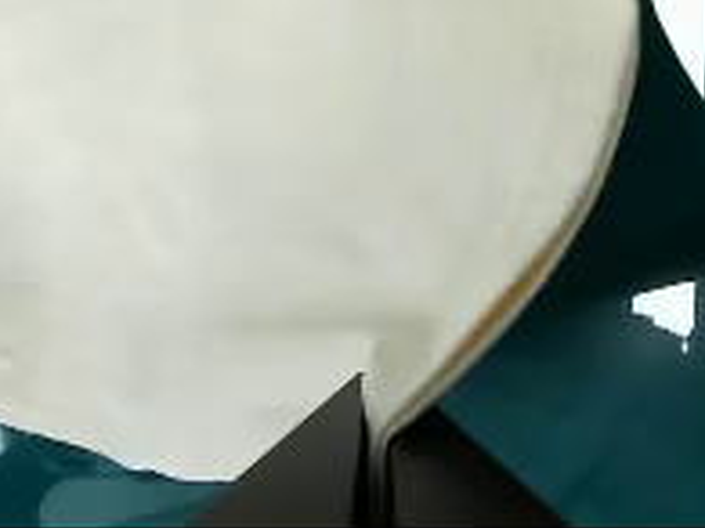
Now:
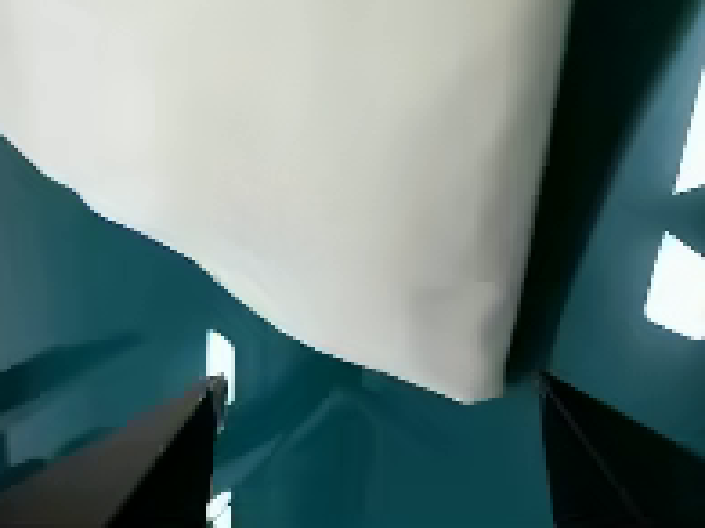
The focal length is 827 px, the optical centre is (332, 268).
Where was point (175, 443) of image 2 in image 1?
on the gripper
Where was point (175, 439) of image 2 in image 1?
on the gripper
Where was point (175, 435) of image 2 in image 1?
on the gripper
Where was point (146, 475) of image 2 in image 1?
on the gripper
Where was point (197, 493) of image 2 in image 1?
on the gripper
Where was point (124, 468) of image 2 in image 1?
on the gripper
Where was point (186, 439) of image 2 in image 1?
on the gripper
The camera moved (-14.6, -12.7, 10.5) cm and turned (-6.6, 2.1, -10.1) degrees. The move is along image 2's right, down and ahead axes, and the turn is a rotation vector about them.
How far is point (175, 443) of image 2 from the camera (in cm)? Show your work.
Same point in image 1: it moves with the camera, so can't triangulate
Depth by eye ≈ 13.8 cm
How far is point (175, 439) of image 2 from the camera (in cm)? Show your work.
Same point in image 1: it moves with the camera, so can't triangulate
Depth by eye ≈ 13.8 cm
